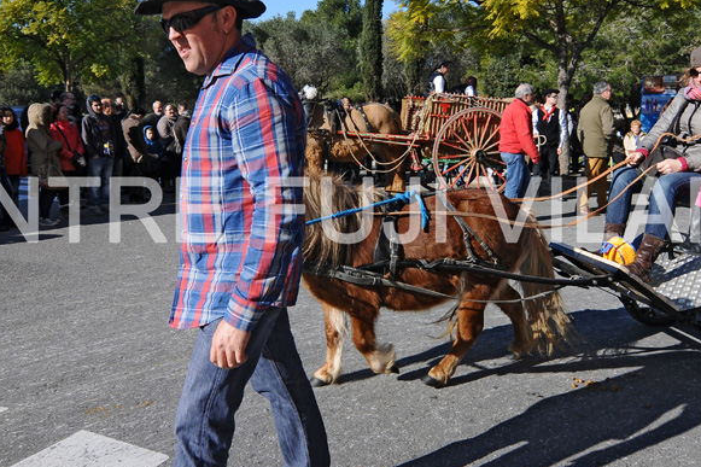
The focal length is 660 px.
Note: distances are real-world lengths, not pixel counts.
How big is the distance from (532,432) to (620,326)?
2.02m

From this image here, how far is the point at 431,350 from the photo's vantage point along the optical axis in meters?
4.63

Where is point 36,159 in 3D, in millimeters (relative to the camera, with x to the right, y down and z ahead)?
(-5043, -1198, 10985)

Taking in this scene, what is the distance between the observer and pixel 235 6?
2183mm

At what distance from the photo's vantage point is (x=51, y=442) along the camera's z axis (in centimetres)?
345

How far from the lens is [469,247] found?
3.78m

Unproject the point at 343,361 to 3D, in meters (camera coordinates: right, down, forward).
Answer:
(-0.04, 0.85, 4.43)

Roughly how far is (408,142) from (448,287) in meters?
8.54

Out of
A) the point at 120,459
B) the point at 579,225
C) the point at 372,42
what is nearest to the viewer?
the point at 120,459

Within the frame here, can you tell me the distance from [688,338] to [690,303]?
925 millimetres

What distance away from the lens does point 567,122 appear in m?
16.2

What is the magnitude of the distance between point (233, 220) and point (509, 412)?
7.22 ft

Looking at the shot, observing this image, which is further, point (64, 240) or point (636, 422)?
point (64, 240)

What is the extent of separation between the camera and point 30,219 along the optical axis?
1061cm

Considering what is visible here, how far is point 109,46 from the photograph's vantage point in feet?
92.9

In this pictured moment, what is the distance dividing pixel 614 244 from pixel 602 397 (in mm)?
972

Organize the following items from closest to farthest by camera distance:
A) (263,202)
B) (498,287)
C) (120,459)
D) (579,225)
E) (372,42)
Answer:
(263,202) < (120,459) < (498,287) < (579,225) < (372,42)

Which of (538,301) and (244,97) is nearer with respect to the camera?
(244,97)

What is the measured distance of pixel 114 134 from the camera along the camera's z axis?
12408 mm

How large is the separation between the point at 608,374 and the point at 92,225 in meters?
8.71

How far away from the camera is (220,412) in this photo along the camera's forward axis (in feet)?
7.05

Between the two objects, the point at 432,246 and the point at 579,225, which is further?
the point at 579,225

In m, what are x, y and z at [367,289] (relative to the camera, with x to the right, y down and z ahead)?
(0.10, 0.31, 3.74)
